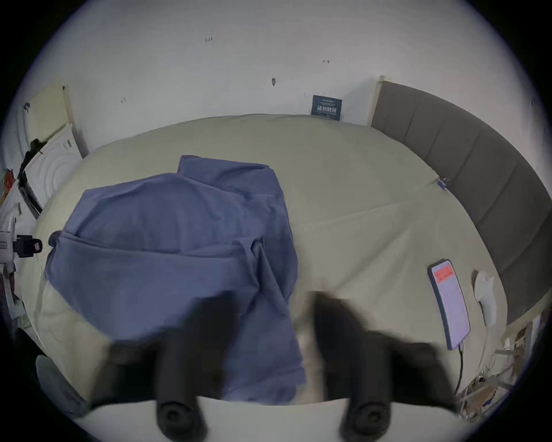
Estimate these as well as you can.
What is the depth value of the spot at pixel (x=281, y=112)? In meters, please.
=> 0.789 m.
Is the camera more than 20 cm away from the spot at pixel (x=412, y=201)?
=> yes
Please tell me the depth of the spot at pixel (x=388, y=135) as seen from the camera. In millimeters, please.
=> The camera is 599 mm from the spot at pixel (x=388, y=135).
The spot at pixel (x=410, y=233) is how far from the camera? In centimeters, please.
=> It's about 23.8 cm away.
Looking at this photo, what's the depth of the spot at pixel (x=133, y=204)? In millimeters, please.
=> Maybe 268 mm.
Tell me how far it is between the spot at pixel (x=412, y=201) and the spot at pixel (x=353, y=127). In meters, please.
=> About 0.560 m.
